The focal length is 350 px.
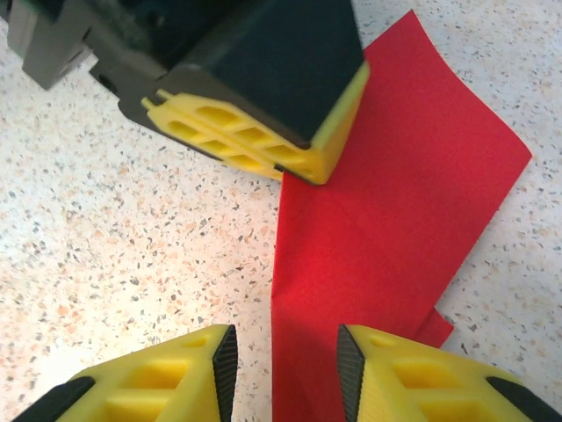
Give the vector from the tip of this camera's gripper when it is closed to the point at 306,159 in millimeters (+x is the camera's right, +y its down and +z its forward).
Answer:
(6, -51, 8)

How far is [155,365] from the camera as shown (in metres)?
0.070

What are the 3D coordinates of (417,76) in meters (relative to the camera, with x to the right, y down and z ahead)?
(0.077, -0.078, 0.194)

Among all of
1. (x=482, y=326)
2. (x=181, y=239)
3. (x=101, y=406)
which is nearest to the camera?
(x=101, y=406)

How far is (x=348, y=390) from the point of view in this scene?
80 millimetres

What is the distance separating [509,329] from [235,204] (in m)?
0.135

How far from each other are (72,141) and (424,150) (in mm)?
197

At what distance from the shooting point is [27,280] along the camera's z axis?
6.29 inches

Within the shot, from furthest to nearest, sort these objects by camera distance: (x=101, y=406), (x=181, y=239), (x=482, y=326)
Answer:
1. (x=181, y=239)
2. (x=482, y=326)
3. (x=101, y=406)

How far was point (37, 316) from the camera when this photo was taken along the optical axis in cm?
15.2

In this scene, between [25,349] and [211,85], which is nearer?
[211,85]

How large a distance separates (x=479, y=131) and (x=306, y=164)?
127mm

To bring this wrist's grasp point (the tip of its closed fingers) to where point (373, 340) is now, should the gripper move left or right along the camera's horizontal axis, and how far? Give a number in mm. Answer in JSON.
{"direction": "right", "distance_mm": 20}

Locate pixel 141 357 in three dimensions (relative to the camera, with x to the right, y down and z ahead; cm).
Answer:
(-2.9, 3.0, 7.1)

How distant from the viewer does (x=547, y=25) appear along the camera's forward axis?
234mm

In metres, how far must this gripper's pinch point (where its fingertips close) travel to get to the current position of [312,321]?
0.050

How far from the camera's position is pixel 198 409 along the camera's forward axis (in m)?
0.058

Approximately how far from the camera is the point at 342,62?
0.307ft

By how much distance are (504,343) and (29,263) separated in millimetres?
217

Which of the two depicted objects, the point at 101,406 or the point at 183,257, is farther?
the point at 183,257

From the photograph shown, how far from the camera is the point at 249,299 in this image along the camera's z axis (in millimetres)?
153

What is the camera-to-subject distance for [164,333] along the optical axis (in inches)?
5.77

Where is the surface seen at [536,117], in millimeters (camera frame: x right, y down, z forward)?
(147, -56, 196)

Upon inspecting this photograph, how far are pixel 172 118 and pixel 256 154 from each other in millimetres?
27

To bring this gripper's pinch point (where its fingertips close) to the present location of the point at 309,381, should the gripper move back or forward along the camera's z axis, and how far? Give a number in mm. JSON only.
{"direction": "forward", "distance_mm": 39}

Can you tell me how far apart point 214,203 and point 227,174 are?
0.061 feet

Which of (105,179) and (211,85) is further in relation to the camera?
(105,179)
